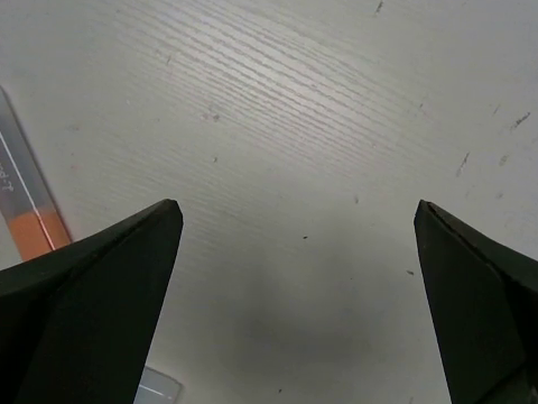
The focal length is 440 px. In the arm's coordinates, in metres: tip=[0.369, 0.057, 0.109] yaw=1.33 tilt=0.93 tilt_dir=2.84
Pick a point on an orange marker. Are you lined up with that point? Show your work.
Orange marker: at (3, 156)
Going straight down, the gripper lands at: (292, 199)
Error right in the image ≈ -0.149 m
Error up in the image ≈ 0.022 m
Image right, in the arm's axes = (cos(yaw), sin(yaw)) = (cos(1.33), sin(1.33)) = (0.238, 0.971)
Image up, in the arm's axes = (-sin(yaw), cos(yaw)) = (-0.971, 0.238)
Move = error right * image right + error up * image up = -0.149 * (0.238, 0.971) + 0.022 * (-0.971, 0.238) = (-0.057, -0.139) m
Target = tip + move = (0.369, 0.057) + (-0.057, -0.139) = (0.312, -0.082) m
Distance to move = sqrt((-0.057)^2 + (-0.139)^2) = 0.150 m
Lined up (within 0.02 m)? 0.150 >= 0.02, so no
